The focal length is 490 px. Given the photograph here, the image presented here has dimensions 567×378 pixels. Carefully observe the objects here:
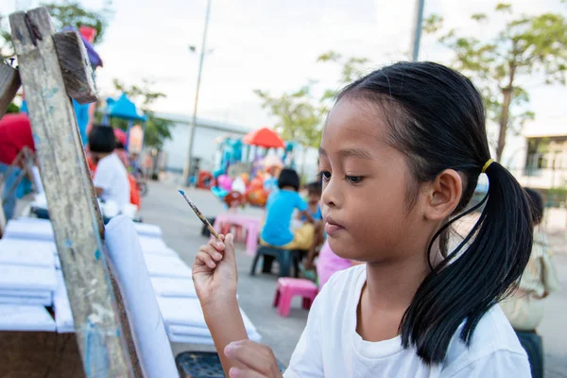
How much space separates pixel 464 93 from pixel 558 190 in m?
22.5

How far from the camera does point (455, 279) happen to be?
1017mm

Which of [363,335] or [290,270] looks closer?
[363,335]

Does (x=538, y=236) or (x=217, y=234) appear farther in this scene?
(x=538, y=236)

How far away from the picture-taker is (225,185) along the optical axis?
15.4m

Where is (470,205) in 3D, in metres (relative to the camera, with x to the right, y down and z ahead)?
(0.45, 0.04, 1.18)

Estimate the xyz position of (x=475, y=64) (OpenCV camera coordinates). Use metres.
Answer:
(5.20, -3.36, 13.22)

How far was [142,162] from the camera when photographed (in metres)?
24.7

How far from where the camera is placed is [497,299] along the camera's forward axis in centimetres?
101

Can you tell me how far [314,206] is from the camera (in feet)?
21.4

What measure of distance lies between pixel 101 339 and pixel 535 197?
2.94 metres

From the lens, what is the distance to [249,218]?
7781 mm

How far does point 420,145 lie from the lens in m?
1.01

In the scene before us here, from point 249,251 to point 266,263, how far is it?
4.63 ft

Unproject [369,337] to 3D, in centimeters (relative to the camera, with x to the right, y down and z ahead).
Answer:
(19, 34, 111)

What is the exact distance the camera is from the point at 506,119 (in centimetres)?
1317

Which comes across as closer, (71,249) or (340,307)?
(71,249)

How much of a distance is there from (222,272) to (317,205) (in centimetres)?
548

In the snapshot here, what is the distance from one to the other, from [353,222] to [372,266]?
19cm

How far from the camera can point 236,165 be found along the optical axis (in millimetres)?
21406

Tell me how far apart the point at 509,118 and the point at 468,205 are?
51.9 feet

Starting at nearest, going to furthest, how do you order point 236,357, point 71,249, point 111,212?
point 71,249 → point 236,357 → point 111,212

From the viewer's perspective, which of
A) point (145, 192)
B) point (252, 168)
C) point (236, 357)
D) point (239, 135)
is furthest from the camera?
point (239, 135)
